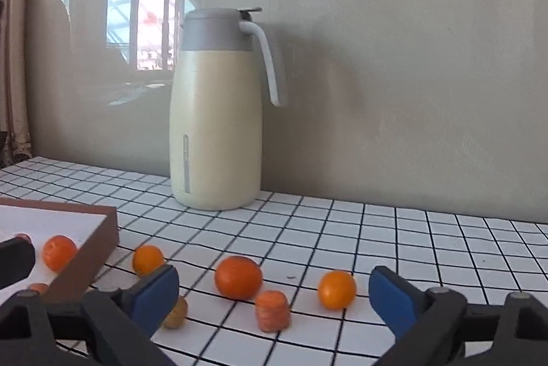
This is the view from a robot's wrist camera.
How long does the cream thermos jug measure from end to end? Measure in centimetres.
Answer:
approx. 27.0 cm
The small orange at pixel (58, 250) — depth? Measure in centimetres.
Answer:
approx. 32.1 cm
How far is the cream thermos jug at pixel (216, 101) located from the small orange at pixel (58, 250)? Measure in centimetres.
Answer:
approx. 26.7 cm
